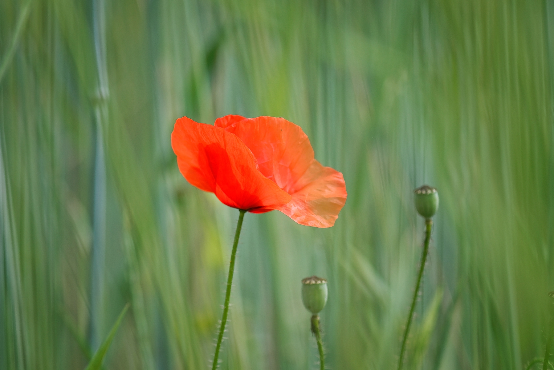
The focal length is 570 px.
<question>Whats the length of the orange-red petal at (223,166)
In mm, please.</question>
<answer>Roughly 47 mm.</answer>
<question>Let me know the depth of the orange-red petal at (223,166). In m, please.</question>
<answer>That's 0.212 m.</answer>
